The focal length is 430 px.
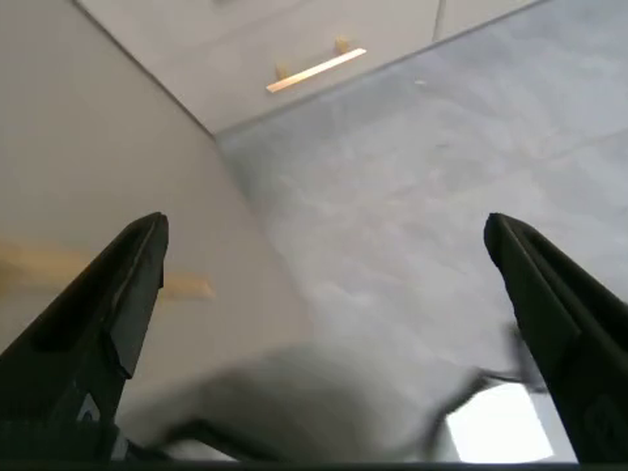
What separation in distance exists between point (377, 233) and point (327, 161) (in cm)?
16.7

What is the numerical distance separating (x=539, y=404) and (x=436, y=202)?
0.350 metres

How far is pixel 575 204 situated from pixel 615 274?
12.0 centimetres

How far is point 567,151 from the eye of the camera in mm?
724

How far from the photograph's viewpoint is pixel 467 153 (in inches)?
30.10

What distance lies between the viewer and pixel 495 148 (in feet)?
2.478

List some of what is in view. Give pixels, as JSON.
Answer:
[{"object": "gold handle", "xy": [315, 68]}]

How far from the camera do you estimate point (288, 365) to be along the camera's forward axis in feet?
2.458

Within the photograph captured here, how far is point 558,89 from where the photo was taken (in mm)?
759

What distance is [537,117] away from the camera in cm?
75.3

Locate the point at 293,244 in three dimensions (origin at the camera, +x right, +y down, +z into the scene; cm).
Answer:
(-3.7, 1.7, 79.9)

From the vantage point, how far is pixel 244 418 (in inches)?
29.48

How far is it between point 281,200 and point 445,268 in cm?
31.8

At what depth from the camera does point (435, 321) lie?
705mm

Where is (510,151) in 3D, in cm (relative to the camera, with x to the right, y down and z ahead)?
(33.9, -14.5, 74.8)
